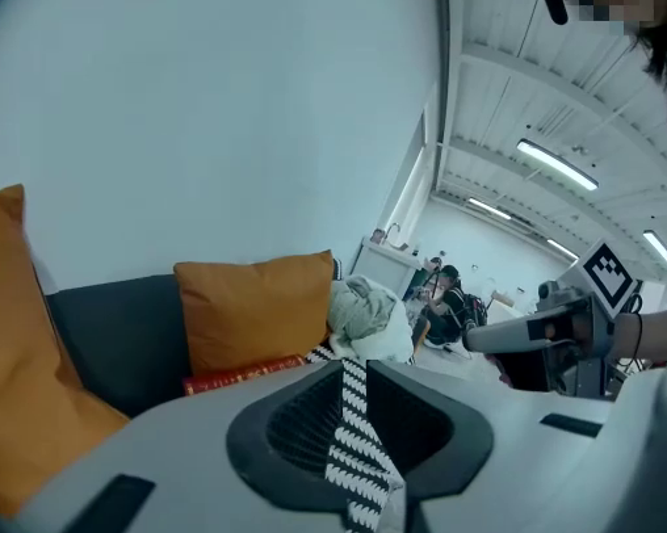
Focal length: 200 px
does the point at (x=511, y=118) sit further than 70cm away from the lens yes
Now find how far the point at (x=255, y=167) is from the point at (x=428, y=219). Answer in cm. ~500.3cm
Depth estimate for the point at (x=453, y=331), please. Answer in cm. ~174.4cm
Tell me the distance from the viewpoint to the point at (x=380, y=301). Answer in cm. ~90.9cm
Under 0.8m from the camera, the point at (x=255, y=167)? yes
